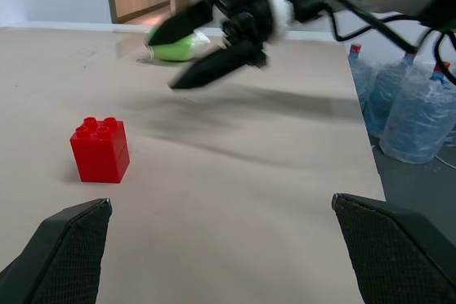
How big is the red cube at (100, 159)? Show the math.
Physical size: about 4.6 cm
Endpoints: (100, 120), (100, 182)
Size in the image = 182 - 120 = 62 px
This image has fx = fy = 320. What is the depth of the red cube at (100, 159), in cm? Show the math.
Depth = focal length * physical size / size in the image = 320 * 4.6 / 62 = 23.7 cm
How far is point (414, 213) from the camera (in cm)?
7.4
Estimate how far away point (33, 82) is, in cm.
42.2
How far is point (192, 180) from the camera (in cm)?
24.1
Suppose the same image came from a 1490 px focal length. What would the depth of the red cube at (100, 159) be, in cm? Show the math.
Depth = focal length * physical size / size in the image = 1490 * 4.6 / 62 = 110.5 cm
